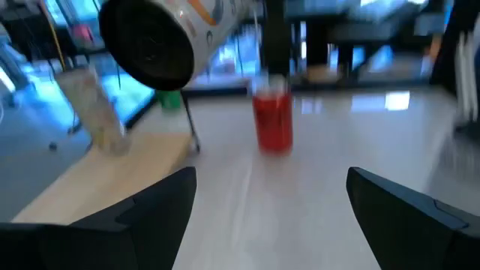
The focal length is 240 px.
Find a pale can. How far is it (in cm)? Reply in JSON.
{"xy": [92, 109], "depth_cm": 37.7}
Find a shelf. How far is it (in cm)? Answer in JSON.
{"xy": [105, 176], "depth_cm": 38.6}
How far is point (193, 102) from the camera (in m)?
0.662
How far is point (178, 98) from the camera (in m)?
0.627
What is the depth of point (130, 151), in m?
0.435
